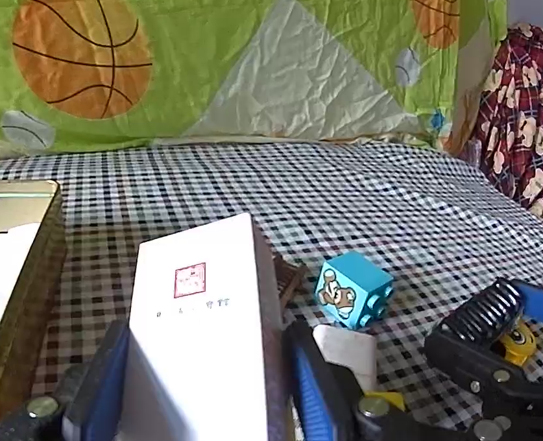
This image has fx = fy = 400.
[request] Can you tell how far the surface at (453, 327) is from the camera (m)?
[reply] 0.173 m.
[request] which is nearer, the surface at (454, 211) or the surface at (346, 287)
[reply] The surface at (346, 287).
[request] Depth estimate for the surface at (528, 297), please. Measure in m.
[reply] 0.192 m.
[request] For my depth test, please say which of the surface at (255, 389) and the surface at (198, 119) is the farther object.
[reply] The surface at (198, 119).
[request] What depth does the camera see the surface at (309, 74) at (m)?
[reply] 0.511 m.
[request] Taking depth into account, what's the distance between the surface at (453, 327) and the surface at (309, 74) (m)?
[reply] 0.419 m.
